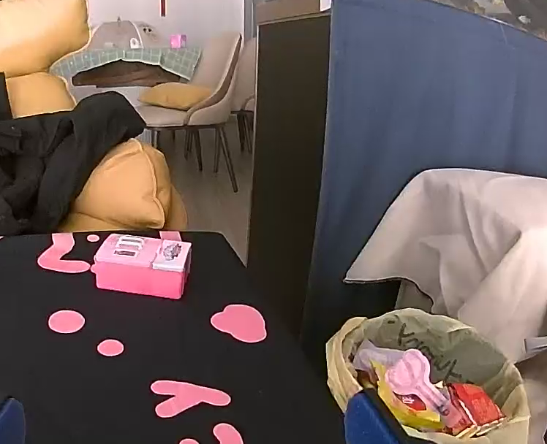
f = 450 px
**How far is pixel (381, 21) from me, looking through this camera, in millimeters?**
Pixel (381, 21) sits about 594 mm away.

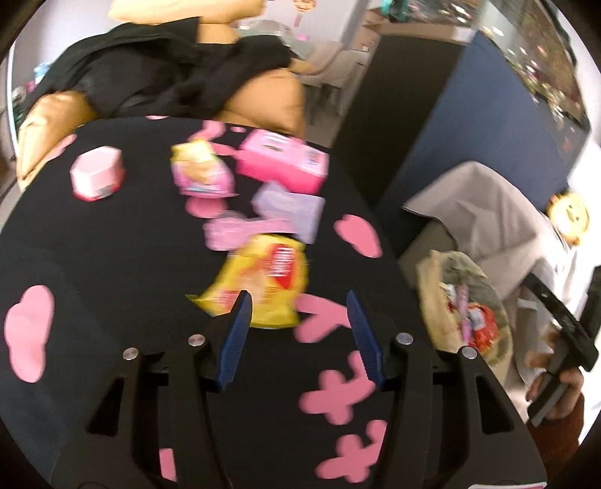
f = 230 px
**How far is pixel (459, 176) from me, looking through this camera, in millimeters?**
Pixel (459, 176) sits about 424 mm away.

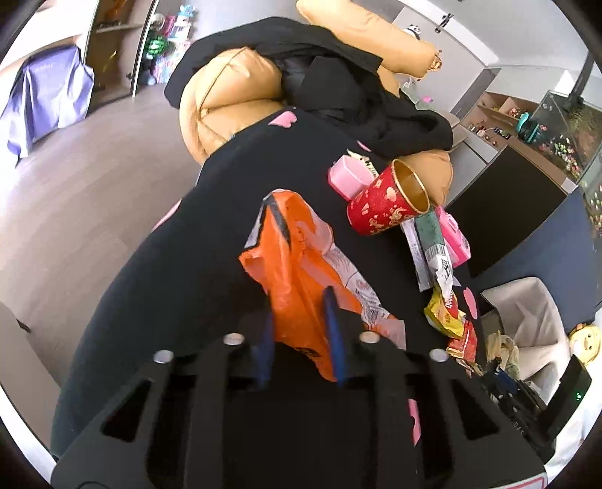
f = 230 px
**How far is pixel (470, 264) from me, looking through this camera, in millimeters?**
Pixel (470, 264) sits about 581 mm away.

